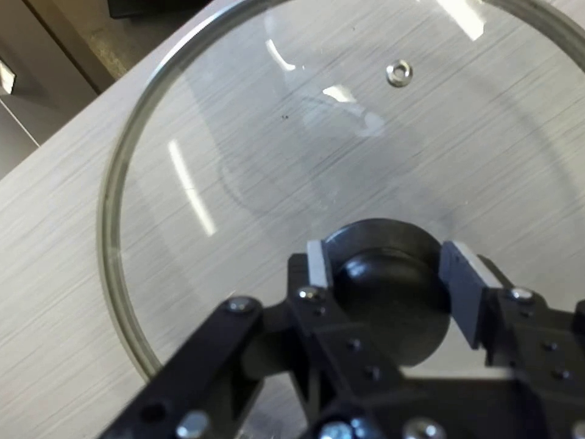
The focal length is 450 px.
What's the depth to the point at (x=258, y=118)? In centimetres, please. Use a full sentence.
The point at (x=258, y=118) sits 26 cm from the camera.
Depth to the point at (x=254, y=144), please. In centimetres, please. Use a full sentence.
The distance between the lens and the point at (x=254, y=144) is 26 cm.
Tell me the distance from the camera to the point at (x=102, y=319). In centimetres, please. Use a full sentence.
The picture puts the point at (x=102, y=319) at a depth of 29 cm.
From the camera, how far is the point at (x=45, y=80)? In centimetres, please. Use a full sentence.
In camera coordinates, the point at (x=45, y=80) has a depth of 91 cm.
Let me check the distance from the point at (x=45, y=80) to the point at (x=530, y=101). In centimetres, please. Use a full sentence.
distance from the point at (x=45, y=80) to the point at (x=530, y=101) is roughly 94 cm
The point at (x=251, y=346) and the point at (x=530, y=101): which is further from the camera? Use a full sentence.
Of the point at (x=251, y=346) and the point at (x=530, y=101), the one with the larger depth is the point at (x=530, y=101).
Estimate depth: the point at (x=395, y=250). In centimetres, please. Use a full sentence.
Judging by eye, the point at (x=395, y=250) is 17 cm from the camera.
